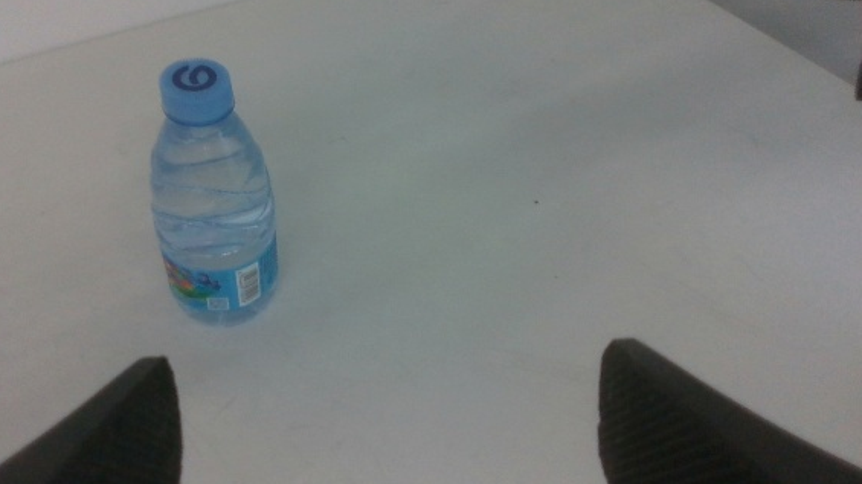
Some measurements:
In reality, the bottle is 61 mm wide.
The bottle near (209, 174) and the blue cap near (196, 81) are 47 mm apart.
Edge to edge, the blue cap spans 30 mm.
